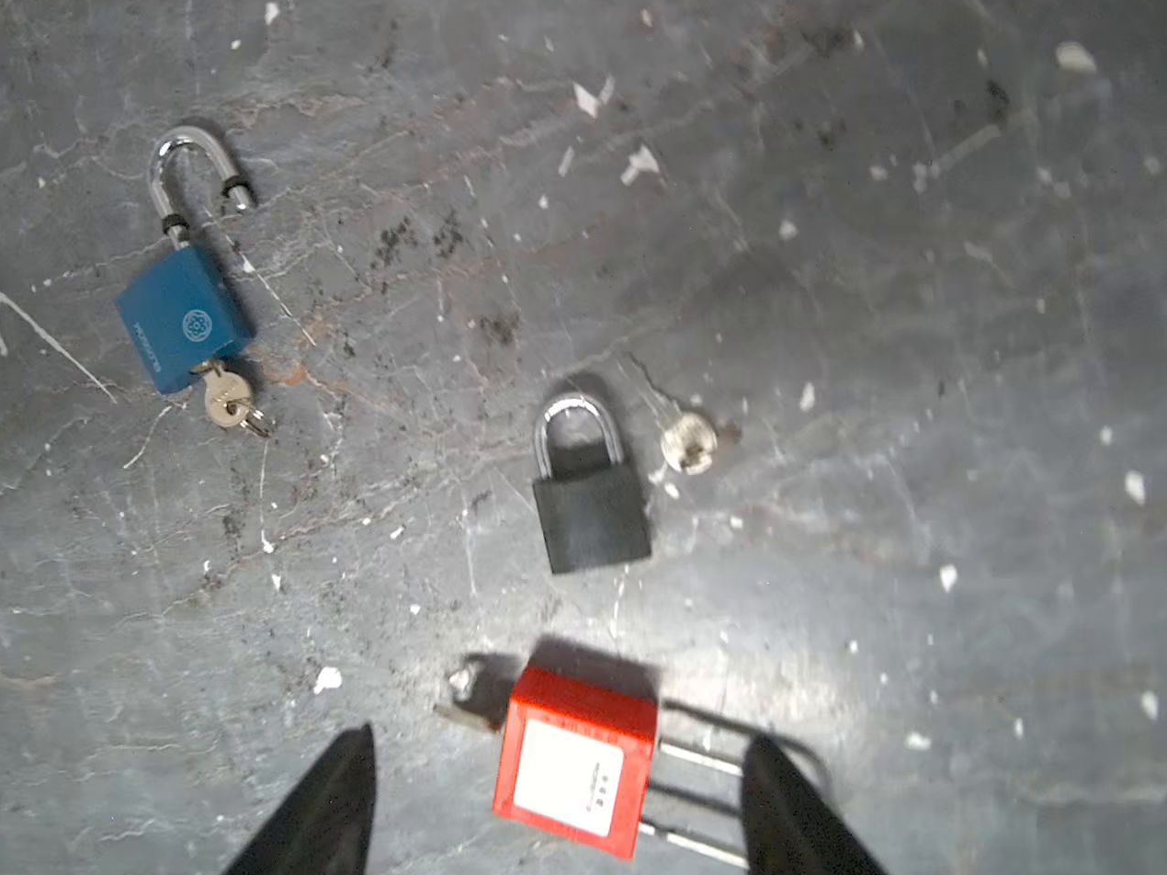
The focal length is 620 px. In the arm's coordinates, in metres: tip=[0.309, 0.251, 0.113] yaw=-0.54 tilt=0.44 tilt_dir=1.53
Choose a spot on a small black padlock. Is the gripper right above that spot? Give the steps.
Small black padlock: pixel (591, 503)
Going straight down, the gripper lands at: (618, 559)
Gap right in the picture ≈ -0.008 m
Gap up in the picture ≈ 0.016 m
Picture right, in the arm's axes = (cos(yaw), sin(yaw)) = (cos(-0.54), sin(-0.54)) = (0.858, -0.514)
Picture up, in the arm's axes = (-sin(yaw), cos(yaw)) = (0.514, 0.858)
Move = gap right × picture right + gap up × picture up = -0.008 × (0.858, -0.514) + 0.016 × (0.514, 0.858) = (0.001, 0.018) m
Target = tip + move = (0.309, 0.251) + (0.001, 0.018) = (0.310, 0.269) m
Length of the move = √(0.001² + 0.018²) = 0.018 m
Lined up (within 0.02 m)? 0.018 < 0.02, so yes
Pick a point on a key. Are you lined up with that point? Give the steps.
Key: pixel (223, 388)
Going straight down, the gripper lands at: (618, 559)
Gap right in the picture ≈ -0.137 m
Gap up in the picture ≈ 0.046 m
Picture right, in the arm's axes = (cos(yaw), sin(yaw)) = (cos(-0.54), sin(-0.54)) = (0.858, -0.514)
Picture up, in the arm's axes = (-sin(yaw), cos(yaw)) = (0.514, 0.858)
Move = gap right × picture right + gap up × picture up = -0.137 × (0.858, -0.514) + 0.046 × (0.514, 0.858) = (-0.094, 0.110) m
Target = tip + move = (0.309, 0.251) + (-0.094, 0.110) = (0.215, 0.361) m
Length of the move = √((-0.094)² + 0.110²) = 0.145 m
Lined up (within 0.02 m)? 0.145 ≥ 0.02, so no
